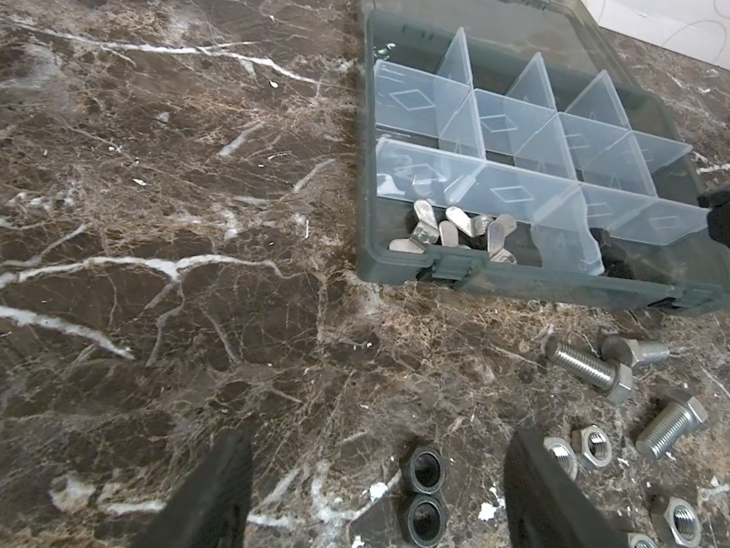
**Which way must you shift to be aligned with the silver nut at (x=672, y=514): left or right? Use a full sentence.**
Relative to the gripper, the silver nut at (x=672, y=514) is on the right.

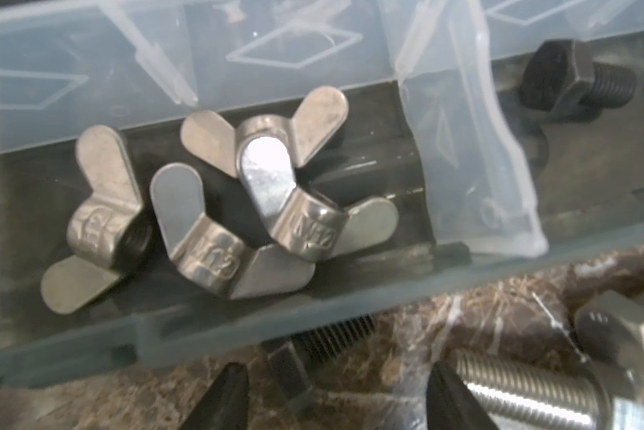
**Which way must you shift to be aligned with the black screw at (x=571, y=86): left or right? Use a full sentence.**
Relative to the gripper, the black screw at (x=571, y=86) is on the right.

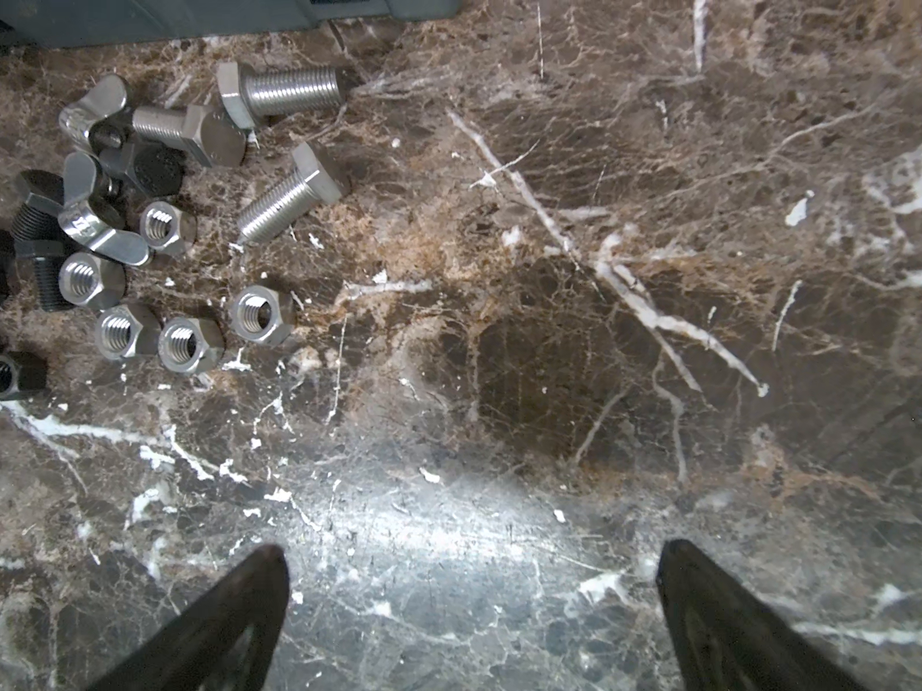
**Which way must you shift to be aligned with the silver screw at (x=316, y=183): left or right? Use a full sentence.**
Relative to the gripper, the silver screw at (x=316, y=183) is on the left.

